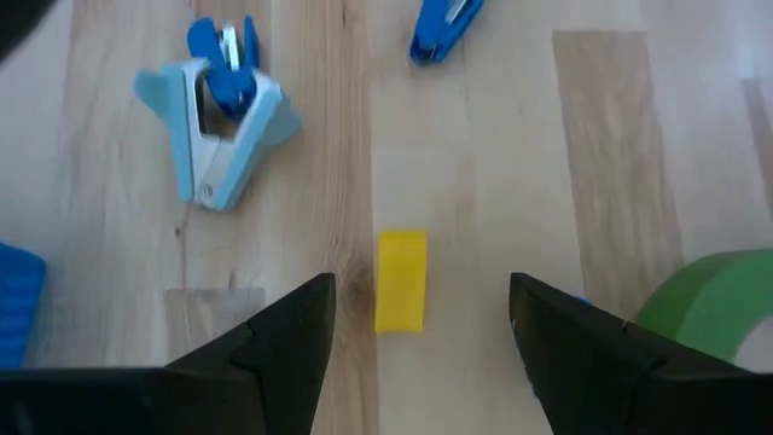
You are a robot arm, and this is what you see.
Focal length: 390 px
(1) Do you know how wide the yellow stapler seen at (x=401, y=280) is (centimeters)? No need to be exact. Just the number.
Solution: 2
(2) How far away does the pale blue staple remover seen at (x=216, y=163) sit from the point where this was shot (centimeters)? No need to be exact. Just the number.
Solution: 15
(3) Estimate depth: the yellow stapler seen at (x=401, y=280). I need it in centimeters. No need to be exact. Just the number.
Solution: 14
